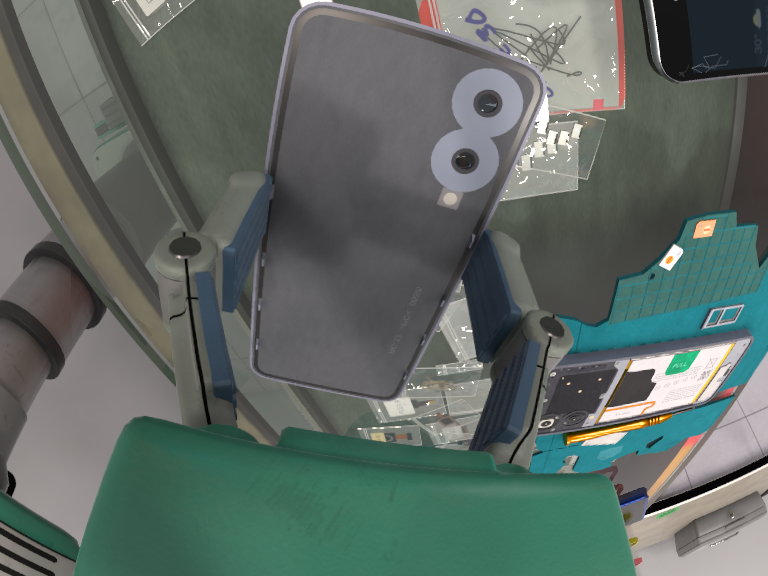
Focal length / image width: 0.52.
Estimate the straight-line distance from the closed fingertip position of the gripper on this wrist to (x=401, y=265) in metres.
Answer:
0.02

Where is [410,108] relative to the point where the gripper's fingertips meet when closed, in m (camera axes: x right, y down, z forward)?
(0.011, -0.037, -0.020)

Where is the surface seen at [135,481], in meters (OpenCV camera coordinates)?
(-0.026, 0.021, 0.033)

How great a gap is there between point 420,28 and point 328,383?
0.16m

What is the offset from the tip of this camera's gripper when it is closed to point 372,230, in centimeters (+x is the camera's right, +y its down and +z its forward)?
(0.0, -0.5, 0.7)

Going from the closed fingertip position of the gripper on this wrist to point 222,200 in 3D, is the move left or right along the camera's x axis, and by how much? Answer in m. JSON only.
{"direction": "left", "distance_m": 0.042}

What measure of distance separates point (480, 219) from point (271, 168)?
7.0 centimetres

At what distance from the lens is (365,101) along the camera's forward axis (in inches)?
4.14

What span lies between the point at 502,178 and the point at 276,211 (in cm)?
7.5

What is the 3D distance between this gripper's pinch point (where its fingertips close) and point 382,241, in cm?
1.0

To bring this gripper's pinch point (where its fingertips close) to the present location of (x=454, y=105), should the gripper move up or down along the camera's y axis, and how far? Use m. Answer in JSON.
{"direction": "up", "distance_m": 0.038}

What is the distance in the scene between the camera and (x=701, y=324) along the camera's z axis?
7.06 inches

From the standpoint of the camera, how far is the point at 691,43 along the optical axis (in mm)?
87

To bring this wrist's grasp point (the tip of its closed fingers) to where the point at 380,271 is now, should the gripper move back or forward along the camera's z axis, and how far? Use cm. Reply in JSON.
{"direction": "forward", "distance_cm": 1.8}

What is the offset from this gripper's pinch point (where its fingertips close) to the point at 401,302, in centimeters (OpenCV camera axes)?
(1.0, 2.0, 2.8)

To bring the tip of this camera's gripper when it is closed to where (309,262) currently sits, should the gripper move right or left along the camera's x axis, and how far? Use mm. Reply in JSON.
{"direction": "left", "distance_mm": 24}

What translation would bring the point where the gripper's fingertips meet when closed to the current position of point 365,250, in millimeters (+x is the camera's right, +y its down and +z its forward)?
(-3, 1, 12)

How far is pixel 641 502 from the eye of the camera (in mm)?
384

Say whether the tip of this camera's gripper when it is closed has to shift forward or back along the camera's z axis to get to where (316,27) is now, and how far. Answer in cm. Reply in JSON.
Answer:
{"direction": "back", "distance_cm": 3.5}

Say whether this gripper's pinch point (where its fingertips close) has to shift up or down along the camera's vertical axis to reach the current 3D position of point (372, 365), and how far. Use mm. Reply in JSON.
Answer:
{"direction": "down", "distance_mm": 49}
